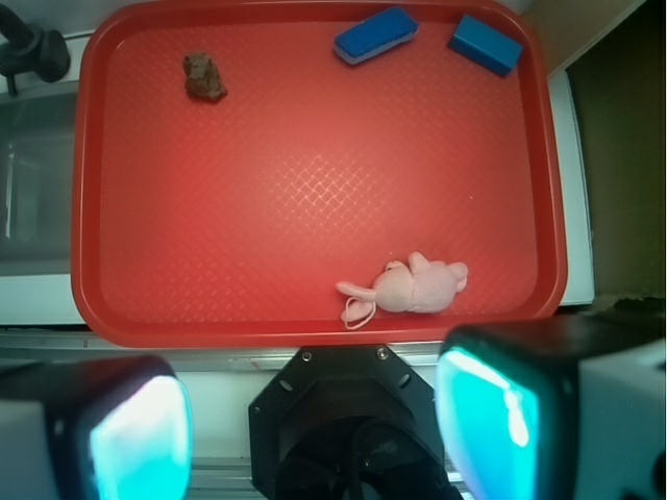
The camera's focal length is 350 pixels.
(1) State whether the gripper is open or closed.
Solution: The gripper is open, with its two fingers spread wide apart.
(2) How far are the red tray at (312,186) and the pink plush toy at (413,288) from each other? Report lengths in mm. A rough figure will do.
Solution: 115
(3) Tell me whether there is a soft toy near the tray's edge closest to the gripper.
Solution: Yes, a soft toy is lying near that edge of the tray.
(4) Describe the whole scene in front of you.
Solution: A red tray with a textured surface holds a pink plush toy, a brown rock-like lump and two blue block-shaped objects. A sink with a dark faucet is on the left, and a cardboard-coloured surface is on the right. Parts of the gripper, with glowing cyan areas, are visible along the bottom.
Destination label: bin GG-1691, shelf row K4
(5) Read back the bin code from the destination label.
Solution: The bin code is GG-1691.
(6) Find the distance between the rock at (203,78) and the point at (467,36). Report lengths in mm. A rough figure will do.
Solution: 225
